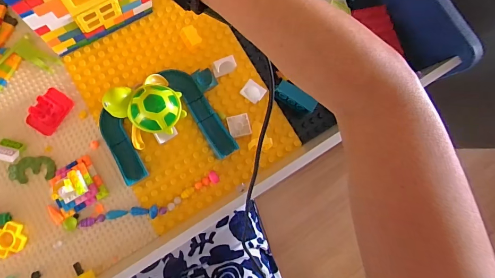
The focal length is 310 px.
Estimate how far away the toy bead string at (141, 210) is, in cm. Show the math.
Endpoints: (67, 229), (219, 180)
Physical span ~ 22.4 cm
Apparent span = sqrt((219 - 67)**2 + (229 - 180)**2) = 160 px
Distance from the camera = focal length * physical span / apparent span = 310 * 22.4 / 160 = 43.4 cm
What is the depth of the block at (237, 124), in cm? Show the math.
Endpoints: (227, 128), (250, 123)
Physical span ~ 3.5 cm
Apparent span = sqrt((250 - 227)**2 + (128 - 123)**2) = 24 px
Distance from the camera = focal length * physical span / apparent span = 310 * 3.5 / 24 = 45.2 cm
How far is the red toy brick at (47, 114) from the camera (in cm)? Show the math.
Endpoints: (62, 91), (34, 129)
Physical span ~ 6.8 cm
Apparent span = sqrt((62 - 34)**2 + (129 - 91)**2) = 47 px
Distance from the camera = focal length * physical span / apparent span = 310 * 6.8 / 47 = 44.9 cm
